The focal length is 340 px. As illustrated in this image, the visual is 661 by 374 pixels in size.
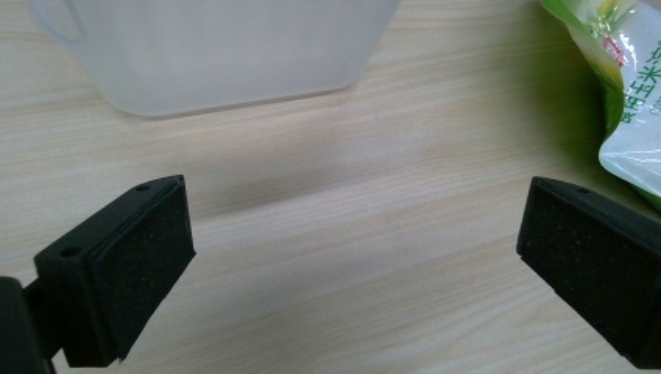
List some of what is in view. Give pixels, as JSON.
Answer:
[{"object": "pouch", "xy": [632, 100]}, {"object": "clear plastic container", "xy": [226, 47]}]

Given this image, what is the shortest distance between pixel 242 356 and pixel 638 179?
20.7cm

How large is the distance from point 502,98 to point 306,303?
6.89 inches

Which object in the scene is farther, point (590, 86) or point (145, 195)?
point (590, 86)

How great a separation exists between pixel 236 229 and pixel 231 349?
0.048 m

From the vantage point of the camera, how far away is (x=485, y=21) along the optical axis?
0.242m

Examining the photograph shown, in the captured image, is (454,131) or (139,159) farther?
(454,131)

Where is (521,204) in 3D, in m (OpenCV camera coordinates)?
(0.105, 0.010, 0.184)

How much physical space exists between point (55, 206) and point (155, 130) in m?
0.051

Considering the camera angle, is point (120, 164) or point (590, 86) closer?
point (120, 164)

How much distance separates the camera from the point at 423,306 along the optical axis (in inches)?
5.91

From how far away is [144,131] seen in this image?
158mm

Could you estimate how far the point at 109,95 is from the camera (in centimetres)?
14.1

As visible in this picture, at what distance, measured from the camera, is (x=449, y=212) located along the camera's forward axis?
0.173 meters

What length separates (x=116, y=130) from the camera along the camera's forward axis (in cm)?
15.5

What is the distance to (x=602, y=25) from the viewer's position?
0.691 feet

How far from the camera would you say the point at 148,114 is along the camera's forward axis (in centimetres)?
15.6

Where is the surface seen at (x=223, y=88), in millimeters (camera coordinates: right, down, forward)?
(-48, -45, 154)
